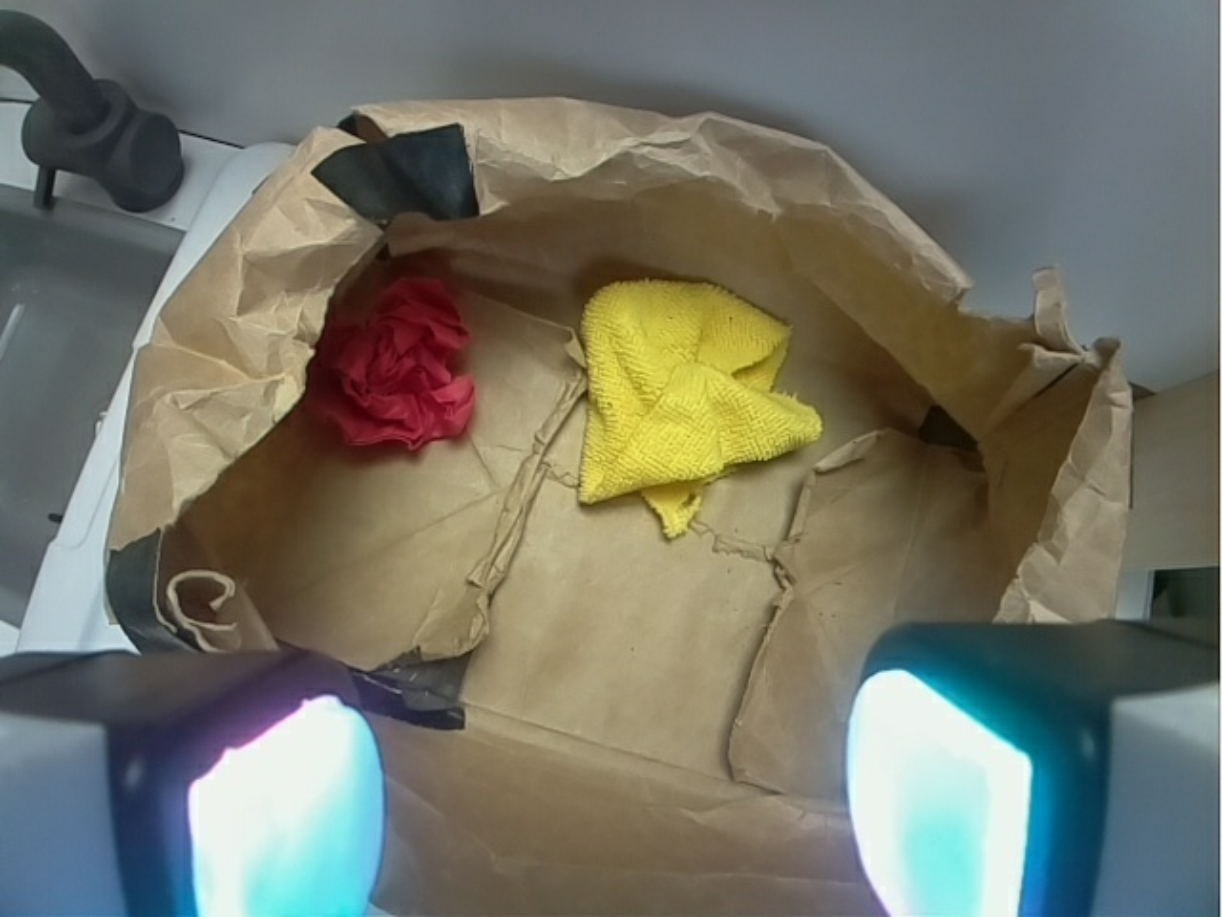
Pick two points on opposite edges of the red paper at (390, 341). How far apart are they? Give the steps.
Real size ≈ 6.1 cm
Edges: (390, 281), (390, 446)
Apparent size = 446 − 281 = 165 px
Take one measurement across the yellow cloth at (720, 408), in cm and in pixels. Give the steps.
Real size ≈ 9.2 cm
Edges: (589, 407), (816, 410)
Apparent size = √((816 − 589)² + (410 − 407)²) = 227 px
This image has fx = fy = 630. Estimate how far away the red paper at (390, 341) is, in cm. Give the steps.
Distance = focal length × real size / apparent size = 630 × 6.1 / 165 = 23.3 cm
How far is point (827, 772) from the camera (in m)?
0.24
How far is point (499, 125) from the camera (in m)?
0.17
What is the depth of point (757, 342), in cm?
25.8
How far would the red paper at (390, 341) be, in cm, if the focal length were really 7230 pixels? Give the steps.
Distance = focal length × real size / apparent size = 7230 × 6.1 / 165 = 267.3 cm
